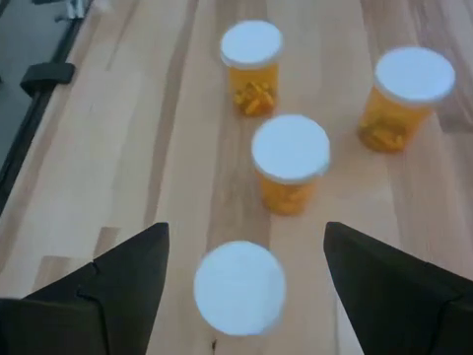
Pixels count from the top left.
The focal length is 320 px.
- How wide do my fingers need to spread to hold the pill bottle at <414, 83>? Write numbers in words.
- Forty-three millimetres
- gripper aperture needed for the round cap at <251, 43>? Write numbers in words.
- Forty-four millimetres
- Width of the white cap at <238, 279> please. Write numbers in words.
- Forty-four millimetres
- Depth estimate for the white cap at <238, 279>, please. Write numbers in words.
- One hundred fifty-six millimetres
